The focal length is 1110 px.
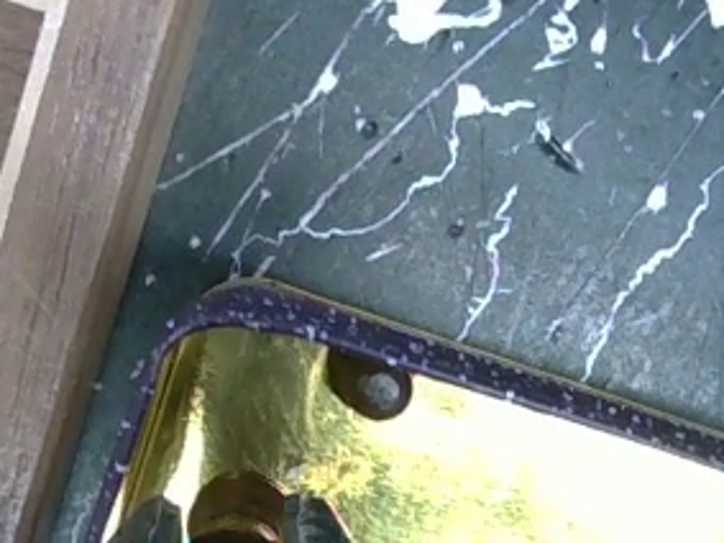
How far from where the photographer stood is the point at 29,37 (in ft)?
0.599

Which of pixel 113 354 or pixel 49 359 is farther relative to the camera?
pixel 113 354

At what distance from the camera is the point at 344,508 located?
0.208 meters

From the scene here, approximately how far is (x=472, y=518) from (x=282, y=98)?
87 millimetres

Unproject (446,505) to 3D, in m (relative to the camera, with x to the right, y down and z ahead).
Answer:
(0.016, 0.045, 0.210)

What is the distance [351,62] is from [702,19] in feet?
0.213

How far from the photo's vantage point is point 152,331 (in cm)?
21.1

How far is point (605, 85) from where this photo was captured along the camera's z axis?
214mm

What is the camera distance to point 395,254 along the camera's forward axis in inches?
8.37

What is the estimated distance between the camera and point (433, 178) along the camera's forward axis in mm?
212

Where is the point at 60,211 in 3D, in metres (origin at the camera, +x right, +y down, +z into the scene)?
(-0.050, -0.010, 0.184)

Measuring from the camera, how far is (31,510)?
0.610ft

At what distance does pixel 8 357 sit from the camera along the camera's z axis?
0.184 m

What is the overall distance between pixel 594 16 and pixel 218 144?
73 mm

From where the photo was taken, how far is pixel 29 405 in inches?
7.26

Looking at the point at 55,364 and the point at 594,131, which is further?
the point at 594,131

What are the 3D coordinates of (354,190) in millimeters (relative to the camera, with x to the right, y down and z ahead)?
(-2, -15, 212)

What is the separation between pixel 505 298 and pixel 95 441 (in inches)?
3.22

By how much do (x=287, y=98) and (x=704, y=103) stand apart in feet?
0.254

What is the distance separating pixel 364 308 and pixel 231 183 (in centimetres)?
3.4
